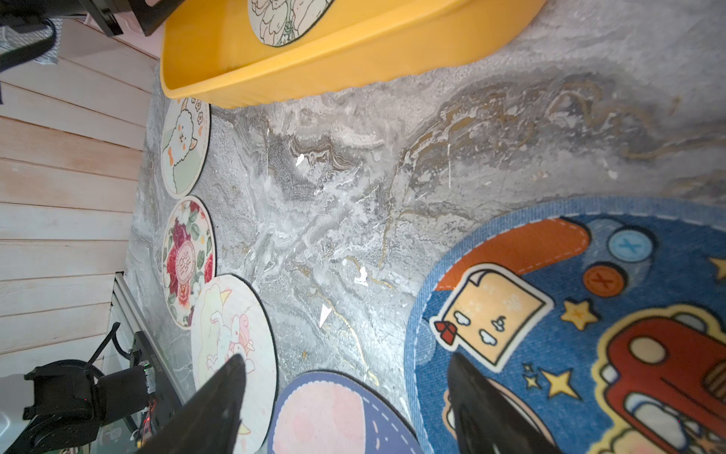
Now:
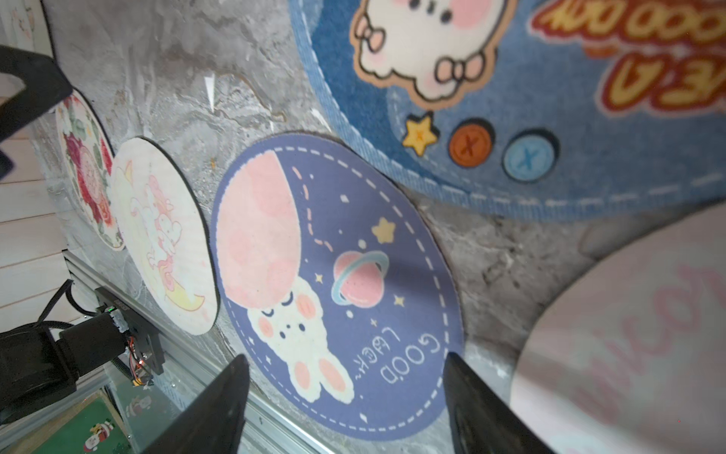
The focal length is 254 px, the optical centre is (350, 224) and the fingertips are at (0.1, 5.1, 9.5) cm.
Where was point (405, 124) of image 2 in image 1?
out of view
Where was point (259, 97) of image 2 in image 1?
[362, 353]
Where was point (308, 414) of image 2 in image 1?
out of view
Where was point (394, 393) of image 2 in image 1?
out of view
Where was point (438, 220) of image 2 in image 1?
out of view
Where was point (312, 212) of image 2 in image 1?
out of view
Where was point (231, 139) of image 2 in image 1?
[328, 355]
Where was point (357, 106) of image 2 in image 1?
[437, 436]
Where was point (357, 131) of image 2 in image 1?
[432, 449]
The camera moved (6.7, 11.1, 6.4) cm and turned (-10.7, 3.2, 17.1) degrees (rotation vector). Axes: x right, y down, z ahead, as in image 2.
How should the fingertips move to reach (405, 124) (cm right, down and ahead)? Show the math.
Same point in image 1: out of view, so can't triangulate
Estimated depth ≈ 9.8 cm
Right of the camera ≈ 2.1 cm
Down from the camera ≈ -3.6 cm
Offset = (right, down, depth) - fingertips = (2.1, -3.6, 9.8) - (0.1, 5.1, 9.5) = (2.0, -8.7, 0.3) cm
Between the fingers? no
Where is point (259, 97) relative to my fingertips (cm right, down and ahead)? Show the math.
Same point in image 1: (362, 353)
Lens distortion: small, but non-square pixels can throw off triangulation
Estimated depth ≈ 13.4 cm
Right of the camera ≈ -4.8 cm
Down from the camera ≈ -6.2 cm
Offset = (right, down, depth) - fingertips = (-4.8, -6.2, 13.4) - (0.1, 5.1, 9.5) = (-4.9, -11.3, 3.9) cm
Between the fingers? no
